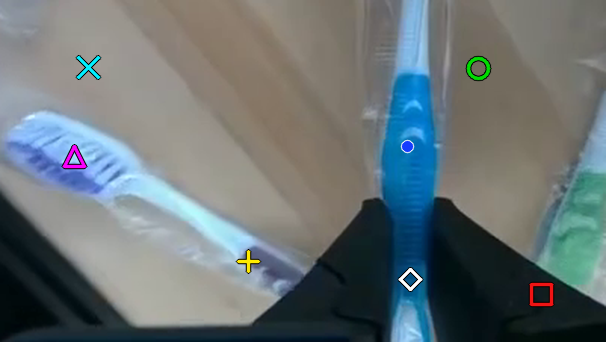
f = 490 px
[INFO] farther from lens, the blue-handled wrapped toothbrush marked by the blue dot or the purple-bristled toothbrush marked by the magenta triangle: The purple-bristled toothbrush
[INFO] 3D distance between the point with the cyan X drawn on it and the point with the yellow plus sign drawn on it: 0.06 metres
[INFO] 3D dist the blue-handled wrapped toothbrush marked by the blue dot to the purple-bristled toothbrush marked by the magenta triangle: 0.08 metres
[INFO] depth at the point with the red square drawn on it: 0.06 metres
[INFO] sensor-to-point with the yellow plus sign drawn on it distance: 0.14 metres
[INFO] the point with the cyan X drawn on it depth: 0.13 metres
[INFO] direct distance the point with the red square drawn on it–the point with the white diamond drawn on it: 0.04 metres
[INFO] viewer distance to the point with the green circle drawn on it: 0.10 metres
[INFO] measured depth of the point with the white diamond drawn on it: 0.10 metres
